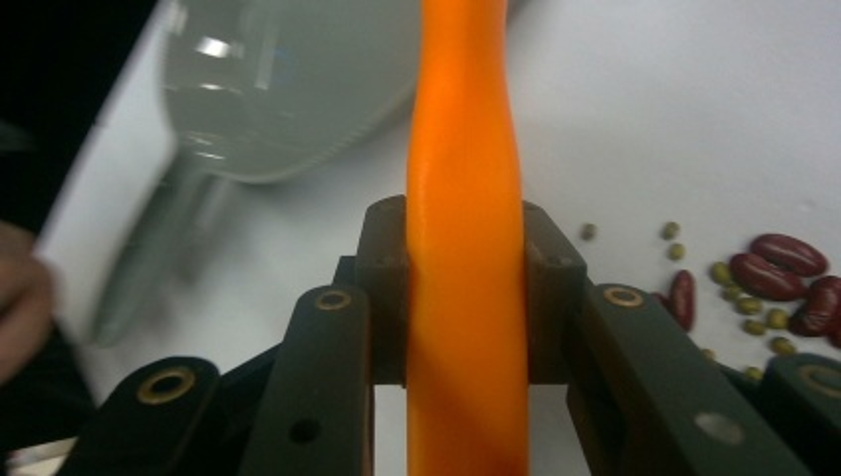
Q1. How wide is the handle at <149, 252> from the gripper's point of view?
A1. 0.023 metres

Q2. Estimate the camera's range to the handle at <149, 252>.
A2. 0.197 metres

